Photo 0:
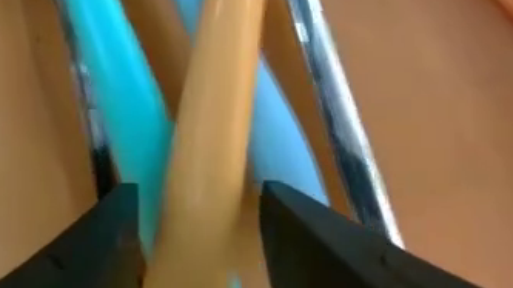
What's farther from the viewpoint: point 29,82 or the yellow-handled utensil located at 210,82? point 29,82
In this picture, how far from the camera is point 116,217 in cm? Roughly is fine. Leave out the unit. 8
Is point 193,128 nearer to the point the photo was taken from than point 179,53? Yes
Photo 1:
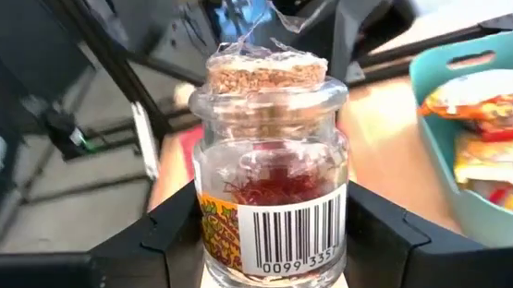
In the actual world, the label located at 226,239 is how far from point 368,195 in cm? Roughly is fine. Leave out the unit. 4
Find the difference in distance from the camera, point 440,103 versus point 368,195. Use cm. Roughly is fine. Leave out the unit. 32
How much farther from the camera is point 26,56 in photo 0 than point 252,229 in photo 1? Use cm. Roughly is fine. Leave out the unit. 6
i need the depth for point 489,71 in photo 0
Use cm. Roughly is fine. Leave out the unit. 14
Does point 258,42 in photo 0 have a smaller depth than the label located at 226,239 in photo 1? No
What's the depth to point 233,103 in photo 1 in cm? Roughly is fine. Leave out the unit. 6
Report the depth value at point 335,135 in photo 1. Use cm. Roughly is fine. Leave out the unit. 7
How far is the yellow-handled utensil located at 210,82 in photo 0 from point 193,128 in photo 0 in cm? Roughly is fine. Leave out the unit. 1
